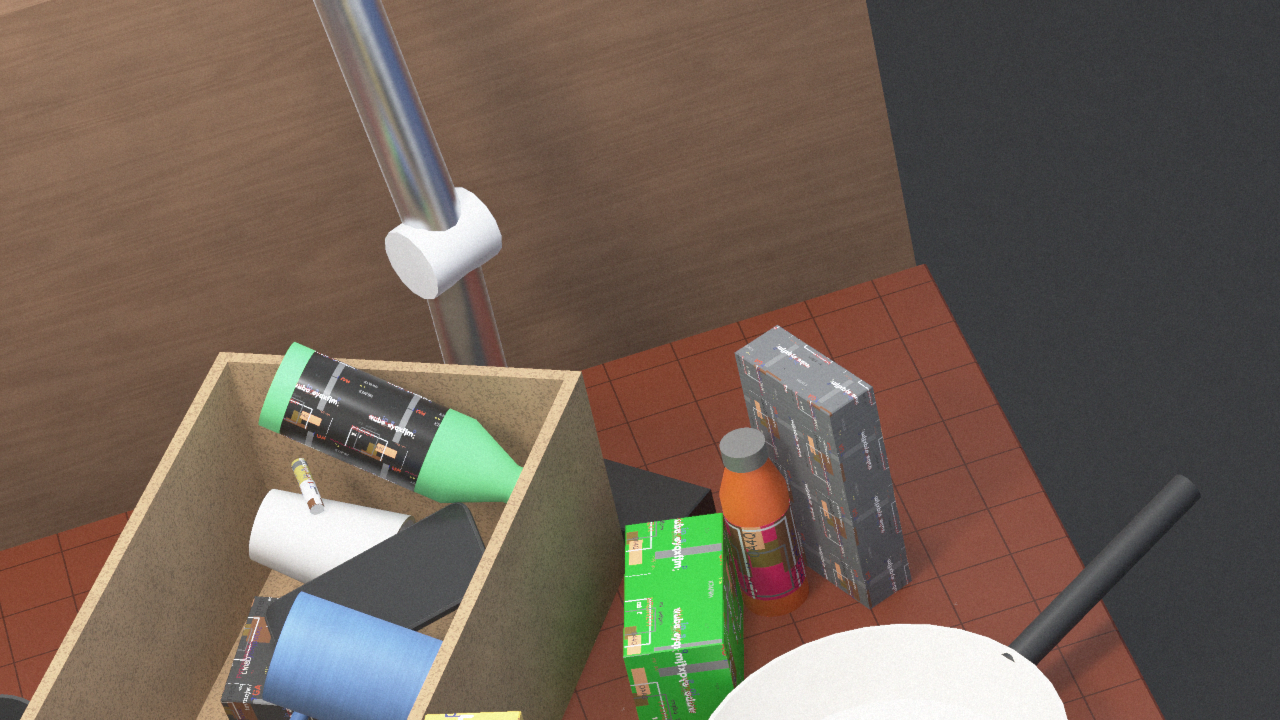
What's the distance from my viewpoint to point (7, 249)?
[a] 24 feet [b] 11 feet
[b] 11 feet
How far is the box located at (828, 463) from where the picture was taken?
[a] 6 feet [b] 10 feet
[b] 10 feet
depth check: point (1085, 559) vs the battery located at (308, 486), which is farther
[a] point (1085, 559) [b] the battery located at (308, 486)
[a] point (1085, 559)
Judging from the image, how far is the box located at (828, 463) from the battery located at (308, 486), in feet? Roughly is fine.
1 foot.
